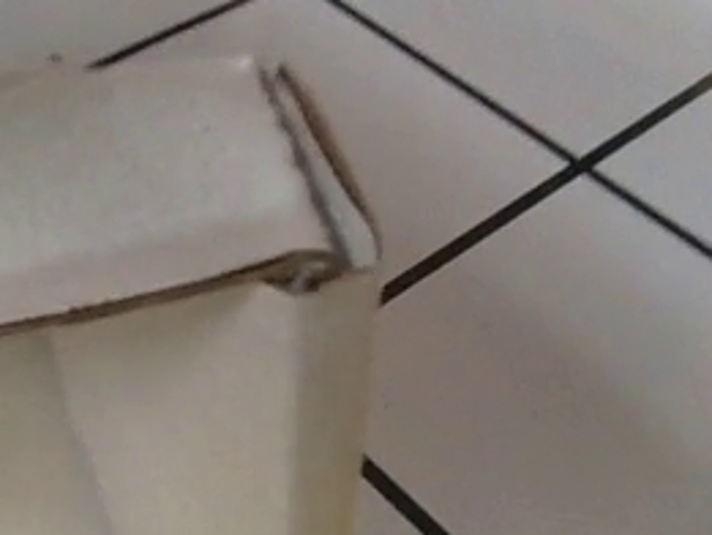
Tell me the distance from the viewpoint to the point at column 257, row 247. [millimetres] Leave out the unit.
58
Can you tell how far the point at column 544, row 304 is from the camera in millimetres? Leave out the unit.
238
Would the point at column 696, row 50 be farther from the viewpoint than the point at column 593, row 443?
yes
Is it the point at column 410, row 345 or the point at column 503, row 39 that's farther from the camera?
point at column 503, row 39
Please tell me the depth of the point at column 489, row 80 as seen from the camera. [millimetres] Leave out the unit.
288
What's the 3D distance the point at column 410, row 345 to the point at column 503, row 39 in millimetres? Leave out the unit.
112
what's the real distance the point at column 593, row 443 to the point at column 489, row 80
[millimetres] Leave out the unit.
110
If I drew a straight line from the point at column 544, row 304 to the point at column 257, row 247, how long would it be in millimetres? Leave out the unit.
185
